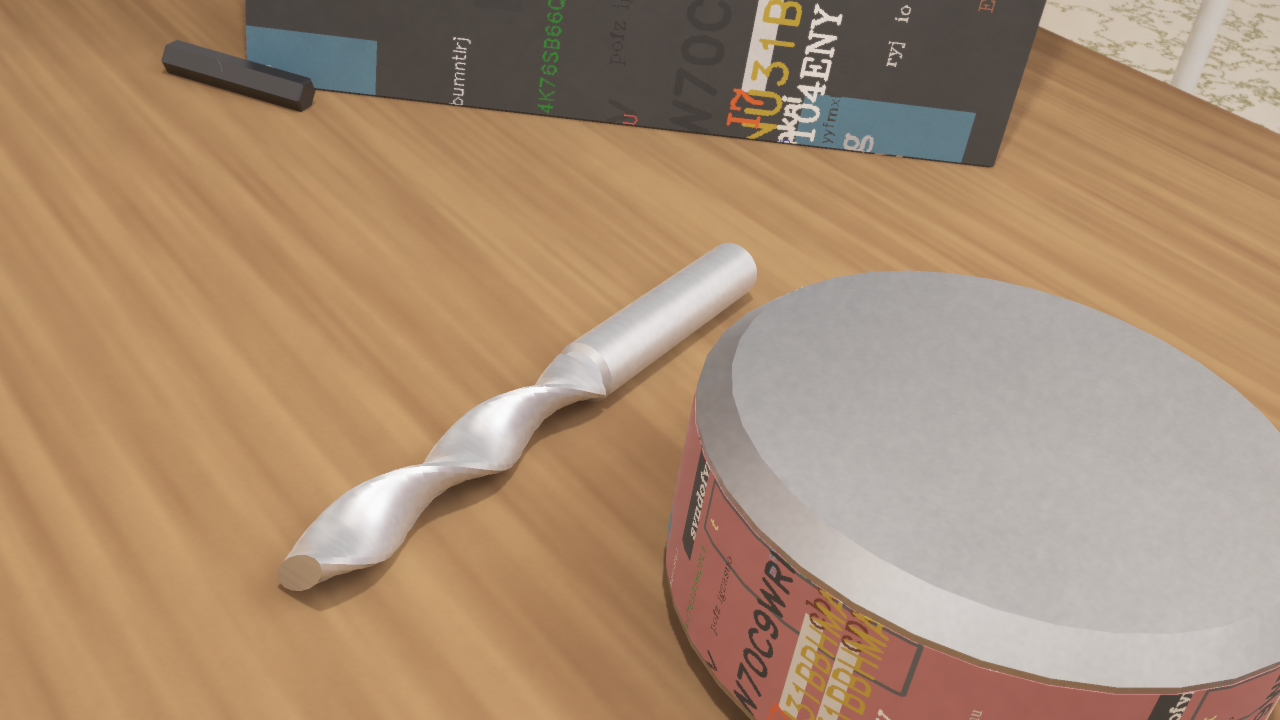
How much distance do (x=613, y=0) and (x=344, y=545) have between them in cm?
17.0

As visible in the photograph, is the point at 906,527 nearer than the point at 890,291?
Yes

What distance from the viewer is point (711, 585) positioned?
166mm

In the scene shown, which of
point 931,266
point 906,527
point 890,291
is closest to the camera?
point 906,527

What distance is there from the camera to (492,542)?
19.1 centimetres

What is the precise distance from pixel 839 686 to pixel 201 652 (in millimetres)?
80

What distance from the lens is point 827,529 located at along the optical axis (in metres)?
0.149

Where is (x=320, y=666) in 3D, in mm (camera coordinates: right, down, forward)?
(-41, 39, 167)

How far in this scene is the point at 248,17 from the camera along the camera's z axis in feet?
0.989

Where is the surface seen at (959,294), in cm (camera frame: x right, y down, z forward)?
(4.9, -1.0, 20.0)

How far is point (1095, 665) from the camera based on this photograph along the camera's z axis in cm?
14.0

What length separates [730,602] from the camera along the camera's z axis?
162 millimetres

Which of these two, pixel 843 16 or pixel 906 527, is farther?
pixel 843 16

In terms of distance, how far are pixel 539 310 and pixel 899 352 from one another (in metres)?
0.083

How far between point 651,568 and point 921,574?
2.17 inches

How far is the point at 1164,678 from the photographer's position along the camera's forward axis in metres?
0.141

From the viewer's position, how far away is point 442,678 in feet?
0.552
